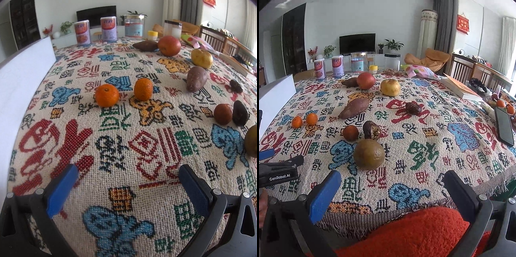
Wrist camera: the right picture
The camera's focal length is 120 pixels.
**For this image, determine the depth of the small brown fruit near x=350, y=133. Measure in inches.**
Approximately 8.9 inches.

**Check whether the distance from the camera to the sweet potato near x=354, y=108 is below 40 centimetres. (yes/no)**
yes

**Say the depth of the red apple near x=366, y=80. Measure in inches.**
15.9 inches.

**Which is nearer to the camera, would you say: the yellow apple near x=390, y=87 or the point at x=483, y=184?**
The point at x=483, y=184 is closer to the camera.

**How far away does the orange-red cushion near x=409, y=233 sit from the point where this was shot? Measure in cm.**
9.0 centimetres from the camera.

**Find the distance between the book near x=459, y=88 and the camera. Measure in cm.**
Depth: 46.8 centimetres.

